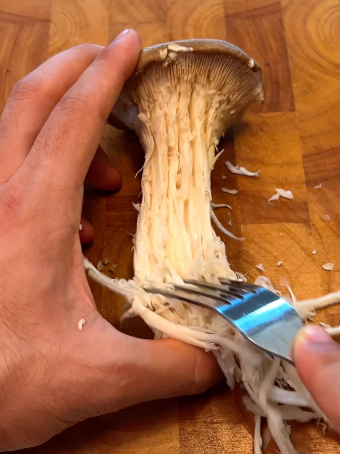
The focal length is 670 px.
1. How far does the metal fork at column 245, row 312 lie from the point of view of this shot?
~28.2 centimetres
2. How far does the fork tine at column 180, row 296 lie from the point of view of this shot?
~30.3 centimetres
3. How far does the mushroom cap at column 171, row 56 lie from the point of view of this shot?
~32.2 centimetres
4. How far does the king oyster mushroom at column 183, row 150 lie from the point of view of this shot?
~34.2 centimetres
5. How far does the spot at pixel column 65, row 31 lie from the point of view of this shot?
~42.4 centimetres
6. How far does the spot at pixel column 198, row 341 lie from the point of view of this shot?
~30.2 centimetres
